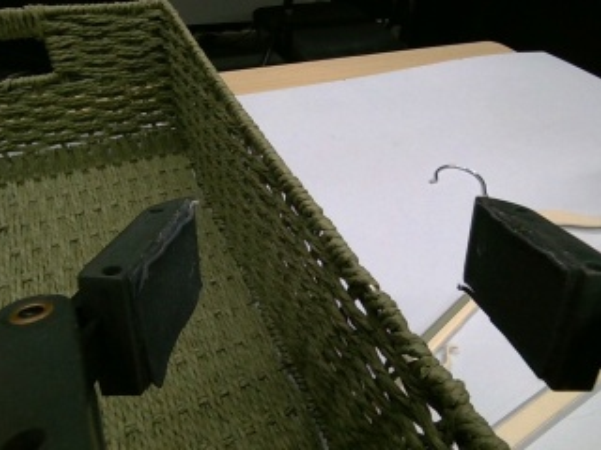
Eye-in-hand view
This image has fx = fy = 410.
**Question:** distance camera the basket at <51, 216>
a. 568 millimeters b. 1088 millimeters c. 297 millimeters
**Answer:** c.

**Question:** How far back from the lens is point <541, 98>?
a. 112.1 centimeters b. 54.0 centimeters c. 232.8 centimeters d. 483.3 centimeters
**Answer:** b.

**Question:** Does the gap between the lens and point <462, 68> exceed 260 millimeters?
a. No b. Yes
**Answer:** b.

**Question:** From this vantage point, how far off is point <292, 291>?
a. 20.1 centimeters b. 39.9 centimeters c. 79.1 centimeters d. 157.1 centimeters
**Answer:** a.

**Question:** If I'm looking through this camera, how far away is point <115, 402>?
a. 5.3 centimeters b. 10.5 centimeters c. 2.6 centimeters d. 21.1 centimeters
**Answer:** d.

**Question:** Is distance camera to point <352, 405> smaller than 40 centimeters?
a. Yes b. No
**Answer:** a.

